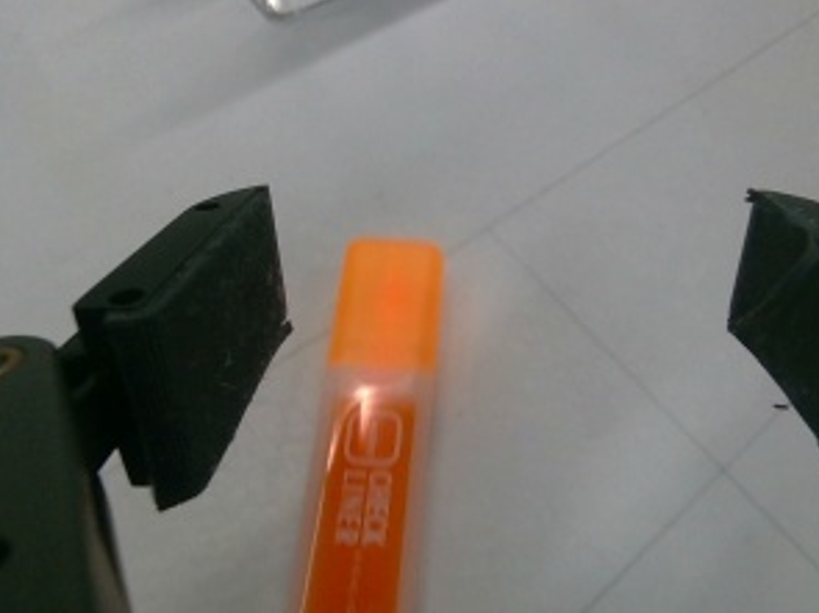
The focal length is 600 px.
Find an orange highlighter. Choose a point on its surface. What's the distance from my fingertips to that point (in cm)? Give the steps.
Where the fingertips would meet: at (496, 254), depth ≈ 10.8 cm
Orange highlighter: at (359, 533), depth ≈ 12.2 cm
Forward = object depth - fingertip depth = 12.2 - 10.8 = 1.4 cm
Right of the fingertips ≈ -2.7 cm
Down from the fingertips ≈ 5.6 cm
Straight-line distance = √(forward² + right² + down²) = √(1.4² + (-2.7)² + 5.6²) = 6.4 cm
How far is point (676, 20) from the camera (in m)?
0.235
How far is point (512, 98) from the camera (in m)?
0.211
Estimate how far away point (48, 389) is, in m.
0.064
